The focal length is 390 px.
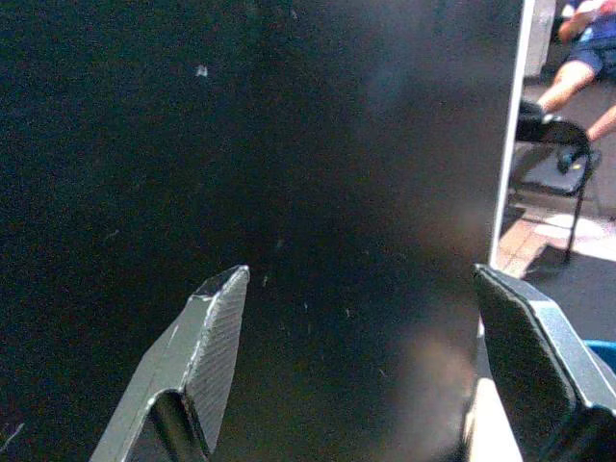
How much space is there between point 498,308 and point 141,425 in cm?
8.2

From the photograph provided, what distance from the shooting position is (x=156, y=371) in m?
0.075

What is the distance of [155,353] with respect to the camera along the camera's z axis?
8.0 cm

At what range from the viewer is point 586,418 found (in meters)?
0.067

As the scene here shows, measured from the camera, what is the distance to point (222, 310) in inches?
3.43

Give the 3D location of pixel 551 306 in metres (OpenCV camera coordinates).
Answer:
(0.054, 0.017, 0.088)

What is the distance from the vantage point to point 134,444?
0.063m

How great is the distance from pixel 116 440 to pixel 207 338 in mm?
21

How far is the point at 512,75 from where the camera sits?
53.7cm

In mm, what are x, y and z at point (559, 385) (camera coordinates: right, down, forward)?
(45, 28, 71)

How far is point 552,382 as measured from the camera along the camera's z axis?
7.2 centimetres

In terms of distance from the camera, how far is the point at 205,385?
76mm

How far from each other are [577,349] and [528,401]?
1.5 centimetres
